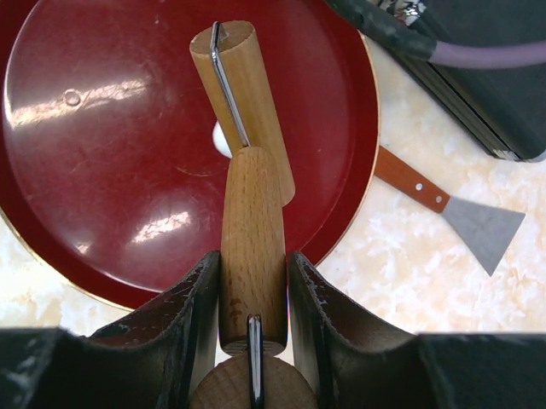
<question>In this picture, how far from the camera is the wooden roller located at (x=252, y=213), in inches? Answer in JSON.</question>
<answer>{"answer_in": 5.5}</answer>
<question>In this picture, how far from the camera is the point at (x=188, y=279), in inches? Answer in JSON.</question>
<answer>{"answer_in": 4.3}</answer>
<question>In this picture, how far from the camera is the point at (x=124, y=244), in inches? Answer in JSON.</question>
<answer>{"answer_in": 11.7}</answer>
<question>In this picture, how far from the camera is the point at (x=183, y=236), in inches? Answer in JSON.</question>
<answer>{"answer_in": 12.2}</answer>
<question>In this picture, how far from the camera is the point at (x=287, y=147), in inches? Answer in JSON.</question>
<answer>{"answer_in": 12.8}</answer>
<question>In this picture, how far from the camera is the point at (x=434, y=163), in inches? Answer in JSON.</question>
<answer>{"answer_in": 15.0}</answer>
